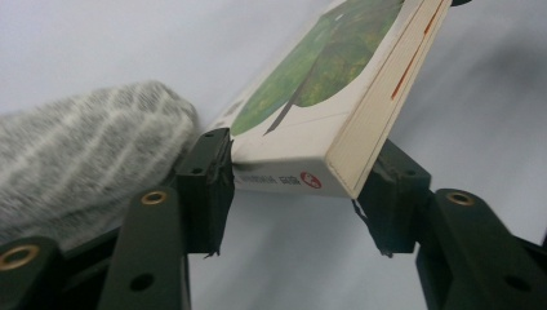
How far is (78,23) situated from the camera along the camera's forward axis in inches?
8.95

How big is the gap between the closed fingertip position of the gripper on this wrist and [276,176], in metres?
0.02

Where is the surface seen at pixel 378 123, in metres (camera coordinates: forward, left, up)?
(0.084, -0.032, 0.009)

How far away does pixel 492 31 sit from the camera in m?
0.26

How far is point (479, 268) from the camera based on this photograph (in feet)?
0.17

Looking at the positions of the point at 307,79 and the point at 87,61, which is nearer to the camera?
the point at 307,79

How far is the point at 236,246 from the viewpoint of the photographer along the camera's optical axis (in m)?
0.16

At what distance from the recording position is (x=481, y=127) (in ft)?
0.70

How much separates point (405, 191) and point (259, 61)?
0.579ft

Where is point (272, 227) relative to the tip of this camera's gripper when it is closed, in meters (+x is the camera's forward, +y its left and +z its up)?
(0.056, 0.010, -0.038)

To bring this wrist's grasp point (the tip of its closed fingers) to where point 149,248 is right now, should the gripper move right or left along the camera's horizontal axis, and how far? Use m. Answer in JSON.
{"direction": "left", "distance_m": 0.037}

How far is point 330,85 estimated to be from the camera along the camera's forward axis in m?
0.10

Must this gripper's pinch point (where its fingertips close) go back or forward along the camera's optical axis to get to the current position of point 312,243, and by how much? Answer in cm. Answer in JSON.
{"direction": "forward", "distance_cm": 5.3}

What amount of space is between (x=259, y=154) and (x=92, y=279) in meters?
0.06

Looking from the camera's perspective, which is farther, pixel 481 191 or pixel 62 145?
pixel 481 191

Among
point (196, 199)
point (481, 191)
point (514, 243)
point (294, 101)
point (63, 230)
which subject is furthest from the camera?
point (481, 191)

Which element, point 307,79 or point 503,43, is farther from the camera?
point 503,43

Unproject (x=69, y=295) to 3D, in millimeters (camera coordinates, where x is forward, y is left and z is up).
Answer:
(61, 45, -31)

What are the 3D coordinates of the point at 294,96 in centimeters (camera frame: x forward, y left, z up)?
(12.1, -1.0, 2.5)

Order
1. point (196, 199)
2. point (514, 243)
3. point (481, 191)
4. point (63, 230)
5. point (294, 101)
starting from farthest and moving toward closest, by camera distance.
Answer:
1. point (481, 191)
2. point (63, 230)
3. point (294, 101)
4. point (196, 199)
5. point (514, 243)

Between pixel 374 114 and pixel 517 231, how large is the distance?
0.17m

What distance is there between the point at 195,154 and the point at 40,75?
0.19 m

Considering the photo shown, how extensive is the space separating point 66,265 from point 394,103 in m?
0.10

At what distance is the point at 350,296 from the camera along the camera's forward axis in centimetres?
15.5

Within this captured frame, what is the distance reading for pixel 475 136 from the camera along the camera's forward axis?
0.21 m

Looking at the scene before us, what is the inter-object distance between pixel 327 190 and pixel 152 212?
48mm

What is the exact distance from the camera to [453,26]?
26.2cm
